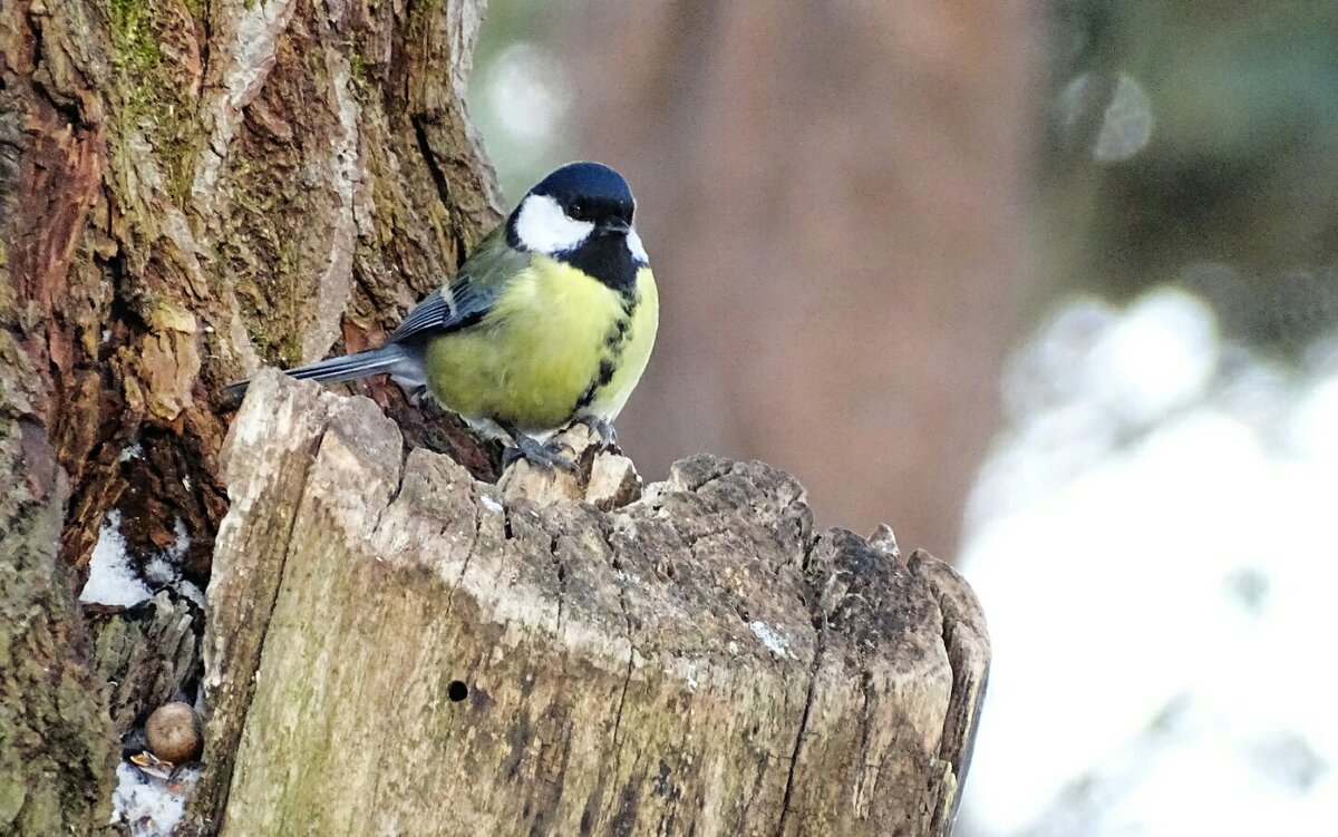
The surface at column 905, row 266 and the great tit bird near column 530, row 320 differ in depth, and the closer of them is the great tit bird near column 530, row 320.
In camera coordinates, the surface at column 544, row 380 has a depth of 21.1in.
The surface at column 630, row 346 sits 21.2in from the camera.
